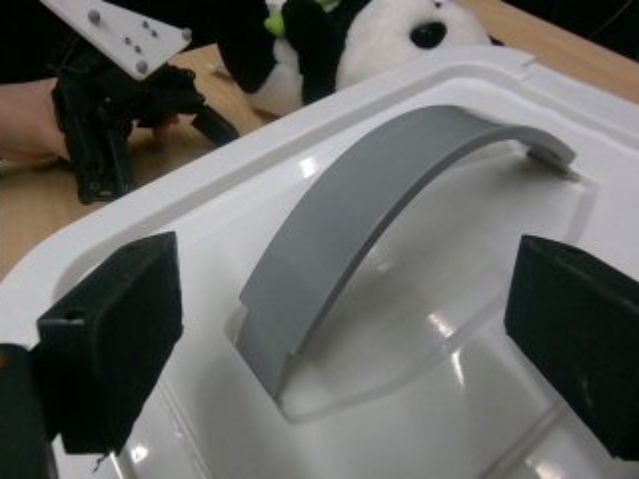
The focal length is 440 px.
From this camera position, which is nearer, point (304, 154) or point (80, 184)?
point (304, 154)

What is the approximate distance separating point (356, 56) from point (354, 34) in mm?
16

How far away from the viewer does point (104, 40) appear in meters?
0.255

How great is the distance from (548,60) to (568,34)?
2.56 inches

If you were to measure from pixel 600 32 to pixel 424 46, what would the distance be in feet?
4.468

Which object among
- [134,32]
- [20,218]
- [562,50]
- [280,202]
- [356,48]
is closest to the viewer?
[280,202]

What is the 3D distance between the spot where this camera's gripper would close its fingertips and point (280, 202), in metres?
0.066

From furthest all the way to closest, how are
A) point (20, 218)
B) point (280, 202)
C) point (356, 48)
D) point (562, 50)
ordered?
point (562, 50)
point (20, 218)
point (356, 48)
point (280, 202)

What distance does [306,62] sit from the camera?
33.4cm

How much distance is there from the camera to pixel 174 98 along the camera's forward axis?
0.335 metres

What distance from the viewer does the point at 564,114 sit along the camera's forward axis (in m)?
0.196

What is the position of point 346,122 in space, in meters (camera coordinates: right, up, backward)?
(0.012, 0.052, -0.196)

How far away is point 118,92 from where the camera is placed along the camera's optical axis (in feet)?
0.929

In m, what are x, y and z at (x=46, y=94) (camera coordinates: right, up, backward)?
(-0.185, 0.098, -0.284)

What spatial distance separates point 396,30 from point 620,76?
0.266 m

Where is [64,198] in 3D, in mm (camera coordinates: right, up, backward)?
(-214, 34, -353)

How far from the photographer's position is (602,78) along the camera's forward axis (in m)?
0.427

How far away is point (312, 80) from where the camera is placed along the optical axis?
13.44 inches

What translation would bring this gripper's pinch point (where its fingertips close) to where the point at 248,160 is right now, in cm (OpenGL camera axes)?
(-3.3, 3.8, -6.3)

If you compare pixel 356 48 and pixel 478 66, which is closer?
pixel 478 66

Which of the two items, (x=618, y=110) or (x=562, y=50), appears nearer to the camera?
(x=618, y=110)

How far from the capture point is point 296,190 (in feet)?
0.577

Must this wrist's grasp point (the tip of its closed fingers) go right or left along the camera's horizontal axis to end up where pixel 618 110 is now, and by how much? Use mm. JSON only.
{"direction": "right", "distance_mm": 123}

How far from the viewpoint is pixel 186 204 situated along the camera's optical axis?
166 mm

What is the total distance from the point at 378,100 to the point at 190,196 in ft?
0.320

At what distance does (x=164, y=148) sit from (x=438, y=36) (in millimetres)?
243
